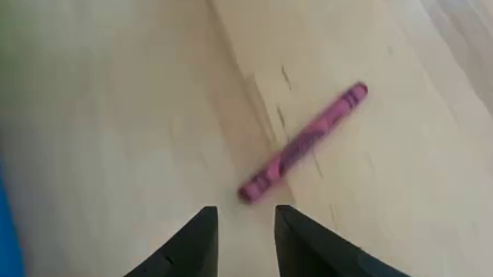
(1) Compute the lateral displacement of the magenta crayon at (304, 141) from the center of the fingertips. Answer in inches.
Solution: Right 1.2 inches
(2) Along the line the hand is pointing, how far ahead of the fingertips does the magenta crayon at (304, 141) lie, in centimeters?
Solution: 6.3 centimeters
